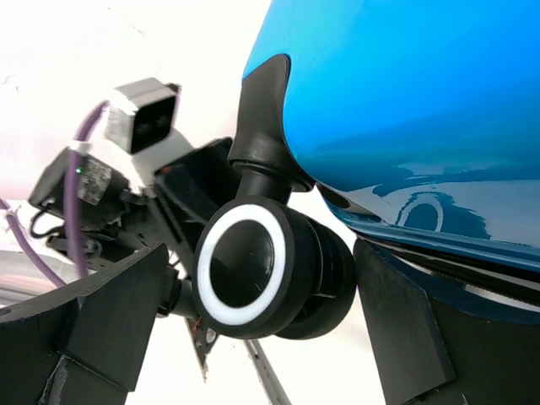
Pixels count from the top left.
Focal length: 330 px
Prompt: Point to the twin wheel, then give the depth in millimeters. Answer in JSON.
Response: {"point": [245, 266], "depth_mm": 131}

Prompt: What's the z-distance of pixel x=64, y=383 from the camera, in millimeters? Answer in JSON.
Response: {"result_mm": 77}

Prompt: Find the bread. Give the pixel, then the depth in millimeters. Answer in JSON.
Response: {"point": null, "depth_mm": null}

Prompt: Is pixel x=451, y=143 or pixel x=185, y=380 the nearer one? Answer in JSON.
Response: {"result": "pixel x=451, y=143"}

